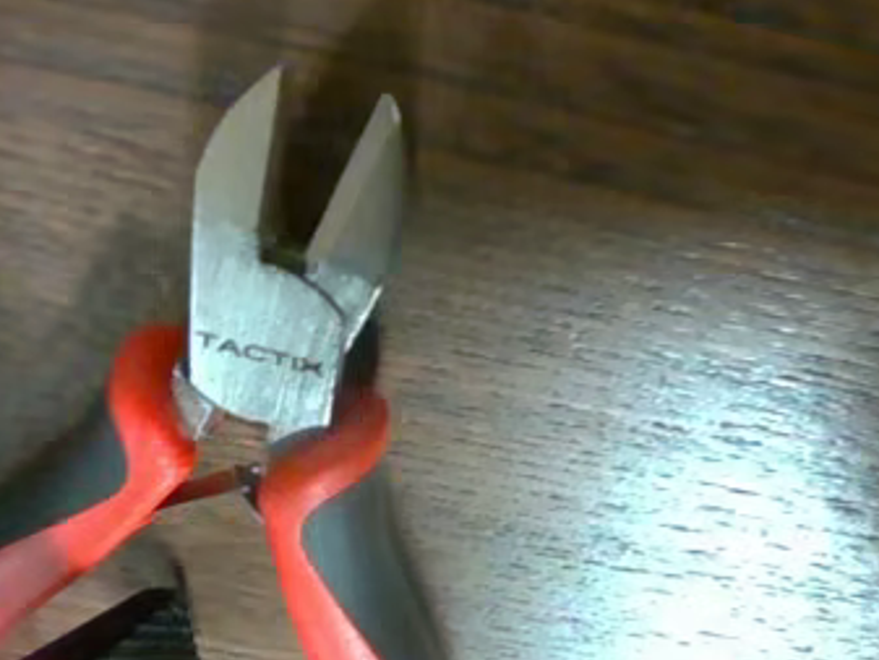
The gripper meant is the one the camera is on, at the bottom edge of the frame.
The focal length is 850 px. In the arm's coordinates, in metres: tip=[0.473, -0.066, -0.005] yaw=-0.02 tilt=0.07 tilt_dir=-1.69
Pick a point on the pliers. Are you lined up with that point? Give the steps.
Pliers: pixel (283, 290)
Where the gripper would land: (559, 615)
Offset right in the image: about -0.022 m
Offset up in the image: about 0.047 m
Image right, in the arm's axes = (cos(yaw), sin(yaw)) = (cos(-0.02), sin(-0.02)) = (1.000, -0.020)
Image up, in the arm's axes = (-sin(yaw), cos(yaw)) = (0.020, 1.000)
Move = offset right * image right + offset up * image up = -0.022 * (1.000, -0.020) + 0.047 * (0.020, 1.000) = (-0.021, 0.047) m
New position = tip + move = (0.473, -0.066) + (-0.021, 0.047) = (0.452, -0.019) m
Length of the move = sqrt((-0.021)^2 + 0.047^2) = 0.051 m
Lined up (within 0.02 m)? 0.051 >= 0.02, so no
